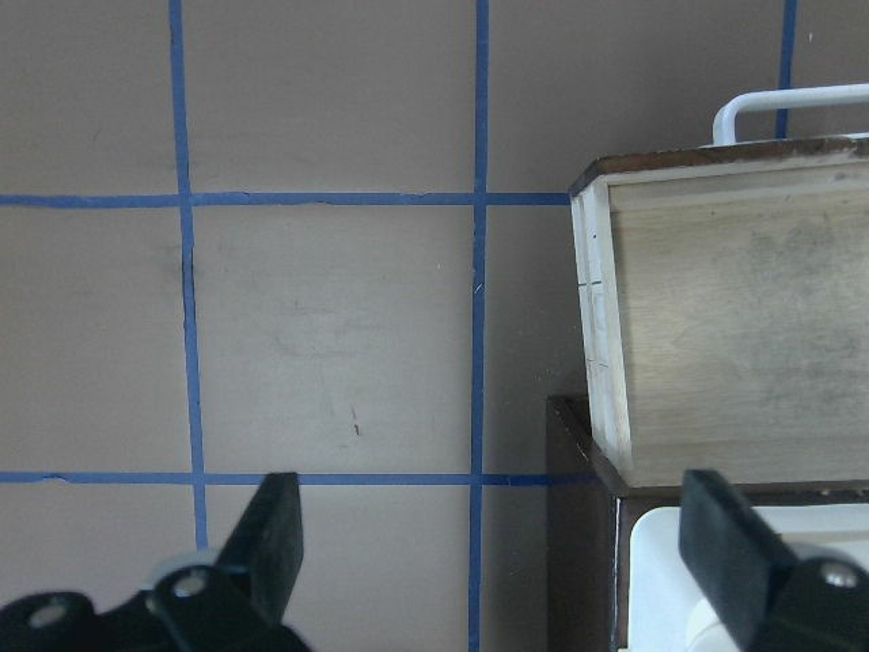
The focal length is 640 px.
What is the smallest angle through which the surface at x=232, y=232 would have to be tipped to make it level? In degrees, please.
0 deg
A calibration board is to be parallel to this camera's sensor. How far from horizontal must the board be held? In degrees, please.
8 deg
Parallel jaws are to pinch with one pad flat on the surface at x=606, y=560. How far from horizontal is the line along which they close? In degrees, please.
3 deg
